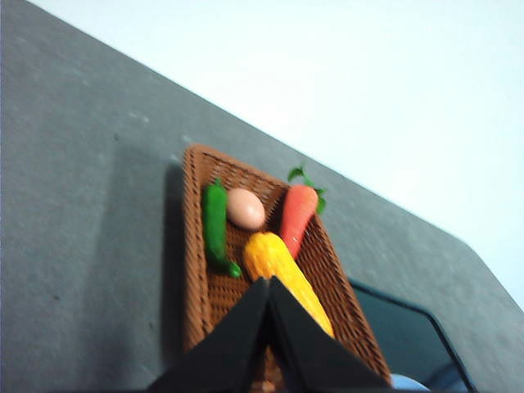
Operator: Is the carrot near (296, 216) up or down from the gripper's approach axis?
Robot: In the tool frame, the vertical direction toward the carrot near (296, 216) is down.
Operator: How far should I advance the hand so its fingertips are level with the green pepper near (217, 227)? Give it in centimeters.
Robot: Approx. 24.2 centimeters.
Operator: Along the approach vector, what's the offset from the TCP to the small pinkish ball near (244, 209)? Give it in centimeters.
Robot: Approx. 29.3 centimeters.
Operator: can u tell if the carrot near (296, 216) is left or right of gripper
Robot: Should be right.
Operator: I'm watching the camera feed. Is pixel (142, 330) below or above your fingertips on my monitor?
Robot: In the frame, pixel (142, 330) is below the fingertips.
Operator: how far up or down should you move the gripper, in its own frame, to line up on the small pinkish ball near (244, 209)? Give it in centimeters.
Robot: The TCP, moving up or down in the gripper's frame to center on the small pinkish ball near (244, 209), needs to go 9.3 centimeters down.
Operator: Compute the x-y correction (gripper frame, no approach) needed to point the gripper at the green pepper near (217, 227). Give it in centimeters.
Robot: The in-plane displacement from the gripper axis to the green pepper near (217, 227) amounts to 5.3 centimeters left and 9.2 centimeters down.
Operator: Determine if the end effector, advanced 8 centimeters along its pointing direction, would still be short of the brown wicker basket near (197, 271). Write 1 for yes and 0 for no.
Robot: 1
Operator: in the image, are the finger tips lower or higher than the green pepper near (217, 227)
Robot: In the image, the finger tips appear lower than the green pepper near (217, 227).
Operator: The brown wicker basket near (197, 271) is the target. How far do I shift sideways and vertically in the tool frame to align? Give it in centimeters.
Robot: It's 5.5 centimeters left and 8.2 centimeters down in the gripper's frame.
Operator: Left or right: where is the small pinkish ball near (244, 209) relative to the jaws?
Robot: Easy: left.
